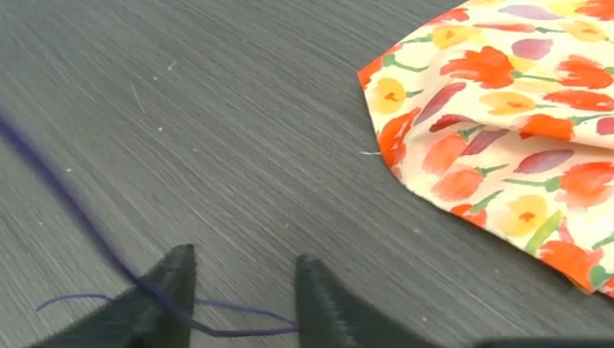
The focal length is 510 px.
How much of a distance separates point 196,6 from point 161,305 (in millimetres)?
402

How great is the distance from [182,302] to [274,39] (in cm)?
32.7

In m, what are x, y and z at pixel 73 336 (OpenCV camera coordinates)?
(-0.039, 0.027, 0.080)

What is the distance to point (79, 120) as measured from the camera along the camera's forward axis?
1.258ft

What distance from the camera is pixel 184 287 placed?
0.410 feet

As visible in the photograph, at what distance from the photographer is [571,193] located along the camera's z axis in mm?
280

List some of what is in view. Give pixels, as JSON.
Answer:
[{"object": "cable", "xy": [236, 333]}]

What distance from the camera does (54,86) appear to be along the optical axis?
0.409 metres

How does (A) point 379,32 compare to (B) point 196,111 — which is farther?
(A) point 379,32

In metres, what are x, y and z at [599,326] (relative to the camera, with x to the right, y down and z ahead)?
(0.148, 0.078, 0.269)

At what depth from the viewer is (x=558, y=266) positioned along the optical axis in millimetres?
262

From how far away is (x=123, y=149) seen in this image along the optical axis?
1.190 ft

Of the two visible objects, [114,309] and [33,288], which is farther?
[33,288]

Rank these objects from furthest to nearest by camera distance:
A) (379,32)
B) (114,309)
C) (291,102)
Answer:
1. (379,32)
2. (291,102)
3. (114,309)

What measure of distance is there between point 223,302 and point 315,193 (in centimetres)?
9.1

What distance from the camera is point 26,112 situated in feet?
1.294

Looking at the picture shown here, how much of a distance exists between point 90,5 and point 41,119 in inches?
5.57

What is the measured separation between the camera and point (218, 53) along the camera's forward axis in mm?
413
